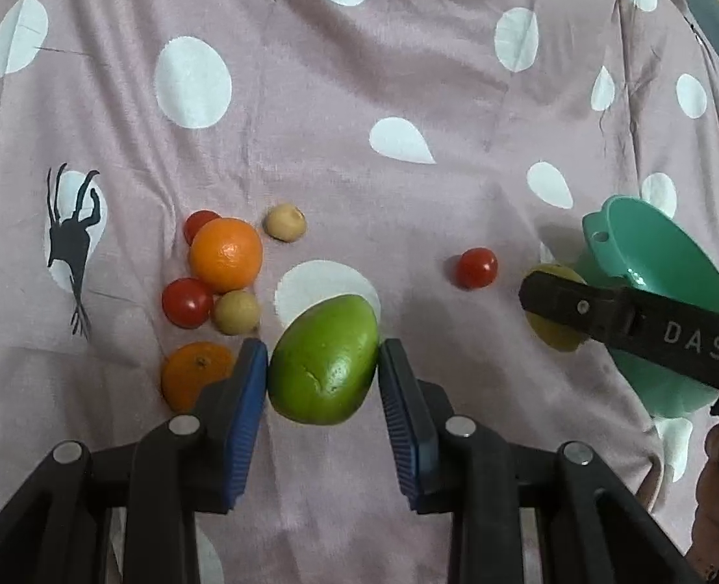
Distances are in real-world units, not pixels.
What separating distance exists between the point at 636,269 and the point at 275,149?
372mm

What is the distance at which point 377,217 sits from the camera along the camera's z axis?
305mm

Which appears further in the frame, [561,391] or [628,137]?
[628,137]

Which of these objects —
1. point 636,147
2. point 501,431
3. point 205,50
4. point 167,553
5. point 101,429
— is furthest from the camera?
point 636,147

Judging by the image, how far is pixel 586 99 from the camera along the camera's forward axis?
42.4 centimetres

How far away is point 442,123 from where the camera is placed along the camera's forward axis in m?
0.373

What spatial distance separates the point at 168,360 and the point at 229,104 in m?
0.193

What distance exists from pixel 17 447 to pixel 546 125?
57.6 centimetres

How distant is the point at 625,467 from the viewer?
188mm

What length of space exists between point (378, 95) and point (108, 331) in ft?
0.980

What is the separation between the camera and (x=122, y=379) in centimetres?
15.7

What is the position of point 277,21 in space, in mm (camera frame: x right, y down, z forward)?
(-64, -219, 266)

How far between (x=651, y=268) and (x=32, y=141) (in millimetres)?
560

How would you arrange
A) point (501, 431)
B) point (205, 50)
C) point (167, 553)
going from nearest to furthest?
point (167, 553) → point (501, 431) → point (205, 50)

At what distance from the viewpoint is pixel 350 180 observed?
298mm

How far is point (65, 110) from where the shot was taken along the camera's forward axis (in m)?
0.190

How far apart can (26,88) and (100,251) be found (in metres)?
0.162

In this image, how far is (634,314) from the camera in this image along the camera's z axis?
96mm

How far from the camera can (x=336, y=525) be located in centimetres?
16.6

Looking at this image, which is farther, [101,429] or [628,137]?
[628,137]

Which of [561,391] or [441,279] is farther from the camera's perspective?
[441,279]

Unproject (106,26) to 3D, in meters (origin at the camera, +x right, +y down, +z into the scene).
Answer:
(-0.175, -0.182, 0.190)

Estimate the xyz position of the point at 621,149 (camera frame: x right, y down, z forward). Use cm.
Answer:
(37.2, -18.5, 44.3)
